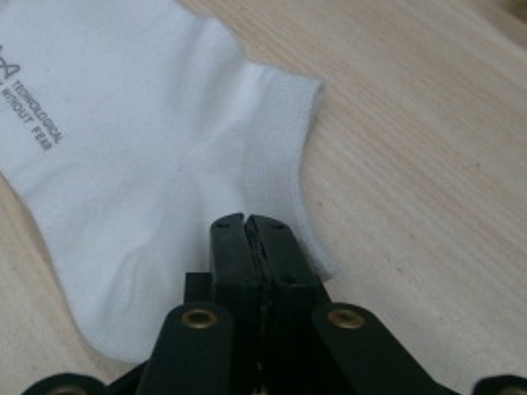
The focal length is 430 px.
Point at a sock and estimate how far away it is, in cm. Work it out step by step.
Location: (117, 135)
Edges: (16, 190), (241, 48)
Size in the image = sqrt((241 - 16)^2 + (190 - 48)^2) = 266 px
True size: about 8.4 cm
Depth = focal length * true size / size in the image = 430 * 8.4 / 266 = 13.6 cm
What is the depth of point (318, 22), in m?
0.143
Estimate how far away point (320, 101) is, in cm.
13.2
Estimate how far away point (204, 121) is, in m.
0.131
